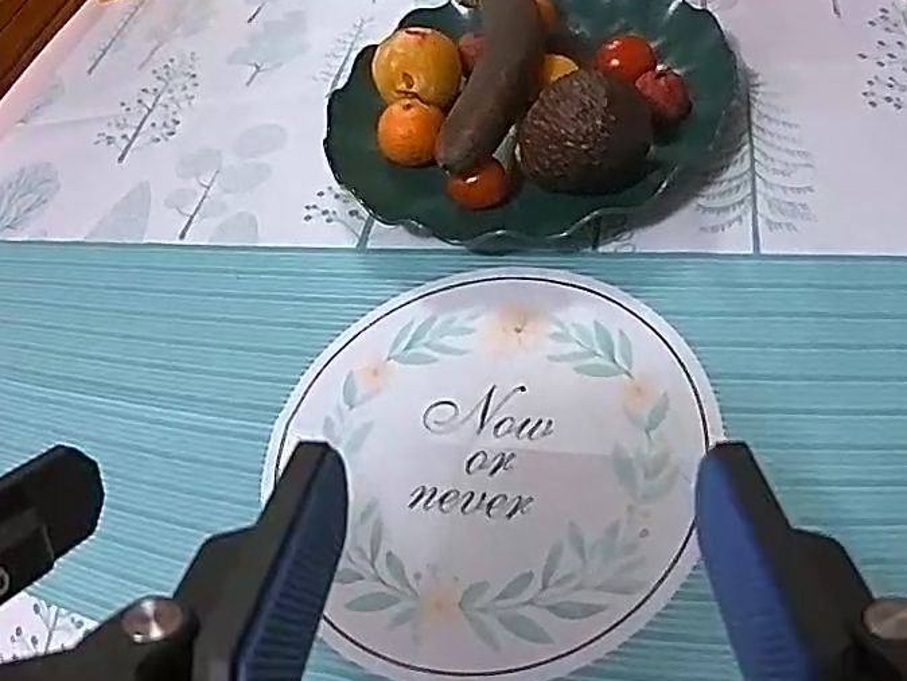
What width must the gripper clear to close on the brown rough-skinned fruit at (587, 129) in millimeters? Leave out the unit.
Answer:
67
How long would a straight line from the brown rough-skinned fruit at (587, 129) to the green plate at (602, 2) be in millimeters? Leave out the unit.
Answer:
172
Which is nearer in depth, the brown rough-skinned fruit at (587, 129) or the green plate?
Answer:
brown rough-skinned fruit
